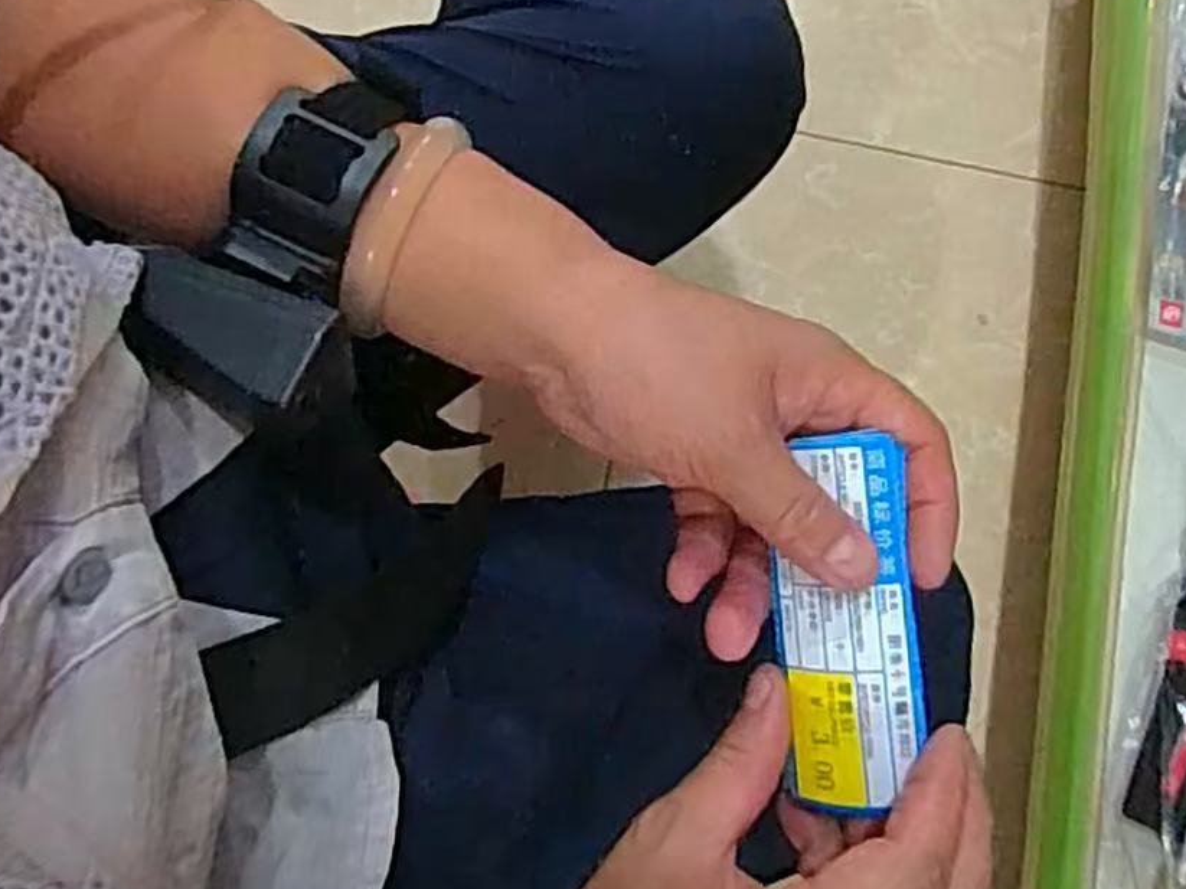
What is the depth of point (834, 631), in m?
0.28
